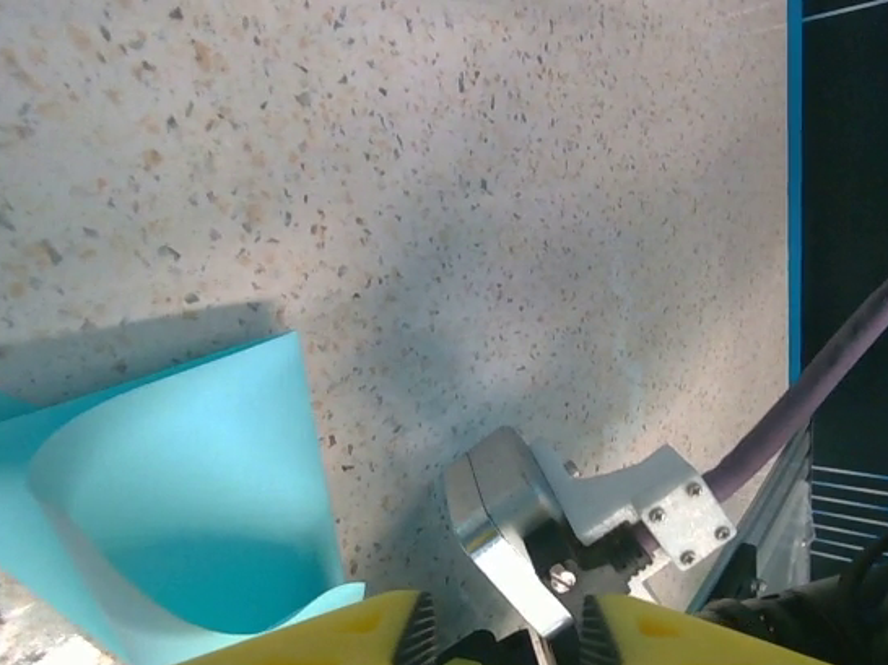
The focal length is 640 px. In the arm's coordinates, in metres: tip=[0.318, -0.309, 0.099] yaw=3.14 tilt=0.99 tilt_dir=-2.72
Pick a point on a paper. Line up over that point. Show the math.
Paper: at (158, 504)
Spot straight below the gripper: (199, 510)
Offset right in the picture ≈ -0.009 m
Offset up in the picture ≈ 0.003 m
Picture right, in the arm's axes = (cos(yaw), sin(yaw)) = (cos(3.14), sin(3.14)) = (-1.000, 0.002)
Picture up, in the arm's axes = (-sin(yaw), cos(yaw)) = (-0.002, -1.000)
Move = offset right · picture right + offset up · picture up = -0.009 · (-1.000, 0.002) + 0.003 · (-0.002, -1.000) = (0.009, -0.003) m
Target = tip + move = (0.318, -0.309) + (0.009, -0.003) = (0.327, -0.312) m
Distance to move = √(0.009² + (-0.003)²) = 0.009 m
Lined up to begin with (within 0.02 m)? 0.009 < 0.02, so yes
